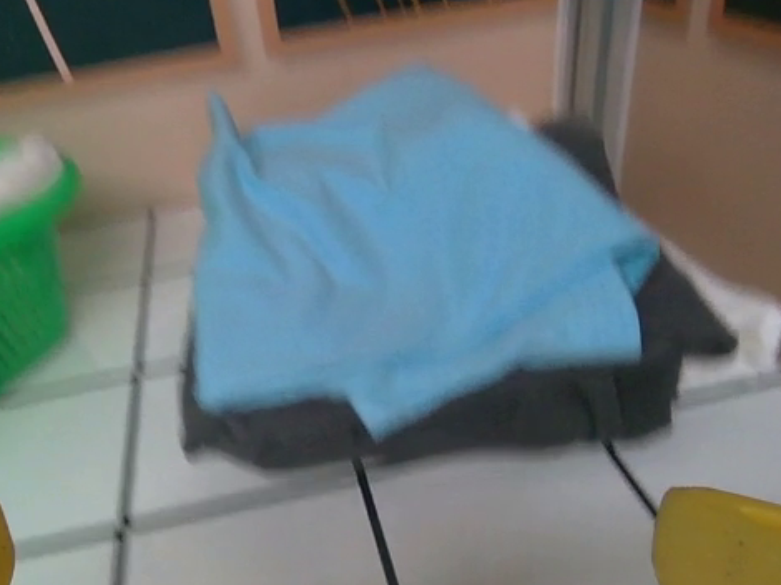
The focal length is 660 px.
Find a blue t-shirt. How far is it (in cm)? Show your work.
Position in the image: (397, 265)
Opposite edges: (200, 252), (657, 252)
Size in pixels = 657 − 200 = 457 px
Physical size ≈ 19.6 cm
Distance = focal length × physical size / size in pixels = 660 × 19.6 / 457 = 28.3 cm
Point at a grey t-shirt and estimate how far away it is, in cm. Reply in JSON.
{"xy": [481, 414], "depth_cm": 25.9}
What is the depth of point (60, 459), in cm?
30.5
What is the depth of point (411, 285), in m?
0.291
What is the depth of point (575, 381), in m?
0.255
